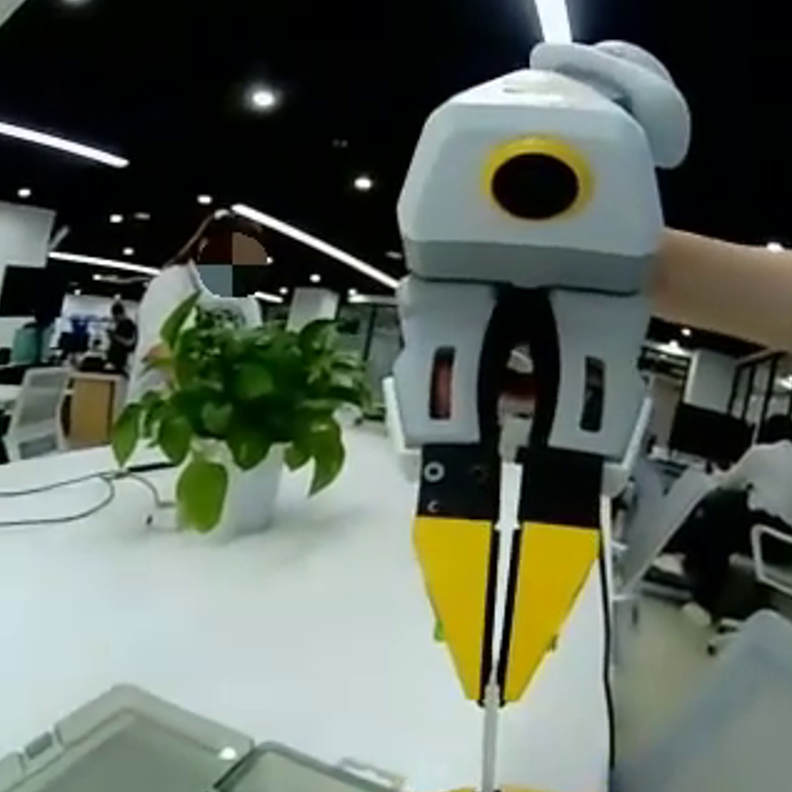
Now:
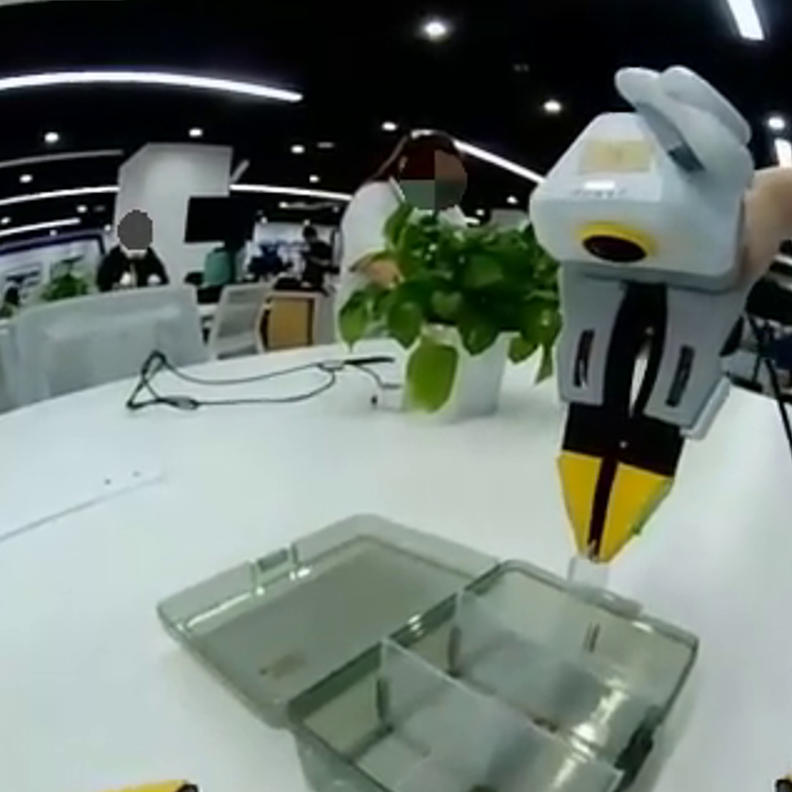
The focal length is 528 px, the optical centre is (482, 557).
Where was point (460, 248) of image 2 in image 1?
[236, 353]
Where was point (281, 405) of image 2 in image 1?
[58, 527]
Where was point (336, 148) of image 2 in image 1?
[151, 220]
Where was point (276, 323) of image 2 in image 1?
[78, 408]
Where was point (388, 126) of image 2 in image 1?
[203, 198]
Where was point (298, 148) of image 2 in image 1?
[117, 218]
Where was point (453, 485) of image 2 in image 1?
[221, 626]
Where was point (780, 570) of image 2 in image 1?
[569, 683]
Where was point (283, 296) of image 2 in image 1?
[87, 378]
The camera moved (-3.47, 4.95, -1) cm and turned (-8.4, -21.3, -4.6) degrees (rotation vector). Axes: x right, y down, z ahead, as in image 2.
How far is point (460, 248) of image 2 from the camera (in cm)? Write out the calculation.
Match in image 1: (236, 353)
Lens distortion: too large to triangulate
Estimated depth ≈ 61.0 cm
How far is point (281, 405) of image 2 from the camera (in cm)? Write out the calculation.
Match in image 1: (58, 527)
Lens distortion: too large to triangulate
Estimated depth ≈ 70.3 cm
